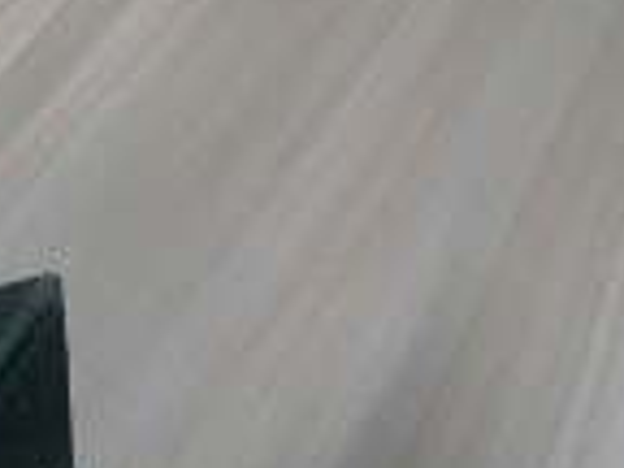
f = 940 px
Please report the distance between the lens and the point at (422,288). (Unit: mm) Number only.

175

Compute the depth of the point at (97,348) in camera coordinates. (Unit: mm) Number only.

160

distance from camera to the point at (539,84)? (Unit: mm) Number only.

206

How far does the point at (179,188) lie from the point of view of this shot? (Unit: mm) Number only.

180

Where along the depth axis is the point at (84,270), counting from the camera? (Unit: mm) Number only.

168

